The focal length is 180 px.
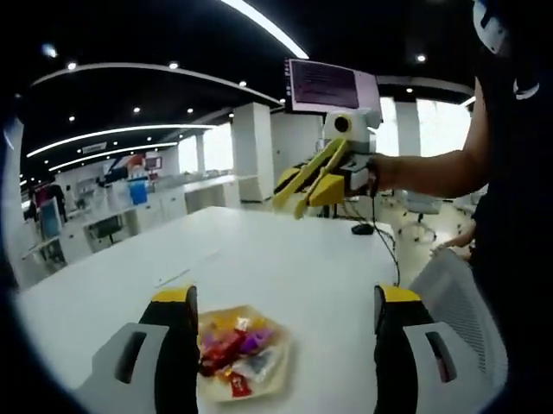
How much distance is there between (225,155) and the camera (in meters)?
5.334

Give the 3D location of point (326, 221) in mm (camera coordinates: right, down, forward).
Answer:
(202, 57, 864)

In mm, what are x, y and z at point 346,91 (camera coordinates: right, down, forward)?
(349, -656, 821)

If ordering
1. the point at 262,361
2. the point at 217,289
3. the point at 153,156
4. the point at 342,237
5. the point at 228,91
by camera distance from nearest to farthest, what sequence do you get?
the point at 262,361, the point at 217,289, the point at 342,237, the point at 228,91, the point at 153,156

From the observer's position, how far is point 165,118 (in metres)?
3.980

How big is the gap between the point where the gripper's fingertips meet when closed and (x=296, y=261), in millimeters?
437

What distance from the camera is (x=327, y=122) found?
0.246m

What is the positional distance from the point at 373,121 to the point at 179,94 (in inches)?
167.82

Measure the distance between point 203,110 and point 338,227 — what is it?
5192 mm

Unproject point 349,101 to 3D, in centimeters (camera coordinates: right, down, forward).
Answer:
(36.0, -59.7, 83.4)

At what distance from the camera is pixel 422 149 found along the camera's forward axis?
3.372 metres

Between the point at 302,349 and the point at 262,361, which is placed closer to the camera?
the point at 262,361

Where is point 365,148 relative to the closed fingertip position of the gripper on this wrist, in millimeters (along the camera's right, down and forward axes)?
(115, -135, 103)

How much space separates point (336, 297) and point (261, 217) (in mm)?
681

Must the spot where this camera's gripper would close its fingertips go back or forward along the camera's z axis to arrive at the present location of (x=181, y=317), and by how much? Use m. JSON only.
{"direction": "back", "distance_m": 0.058}

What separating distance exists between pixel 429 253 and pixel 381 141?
3.274 meters

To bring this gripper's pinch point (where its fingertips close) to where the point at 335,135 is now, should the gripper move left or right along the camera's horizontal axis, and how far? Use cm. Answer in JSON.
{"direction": "right", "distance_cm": 7.7}

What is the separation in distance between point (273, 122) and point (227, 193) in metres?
3.178

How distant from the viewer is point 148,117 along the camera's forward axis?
135.09 inches

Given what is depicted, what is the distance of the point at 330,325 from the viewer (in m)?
0.297

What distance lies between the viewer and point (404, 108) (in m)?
3.315

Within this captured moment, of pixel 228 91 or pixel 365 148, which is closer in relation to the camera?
pixel 365 148

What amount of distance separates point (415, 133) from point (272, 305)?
193.48 inches

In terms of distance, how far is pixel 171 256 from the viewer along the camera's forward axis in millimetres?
588

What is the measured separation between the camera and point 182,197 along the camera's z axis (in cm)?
233.5

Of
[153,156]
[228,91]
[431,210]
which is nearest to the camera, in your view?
[431,210]

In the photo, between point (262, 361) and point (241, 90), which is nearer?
point (262, 361)
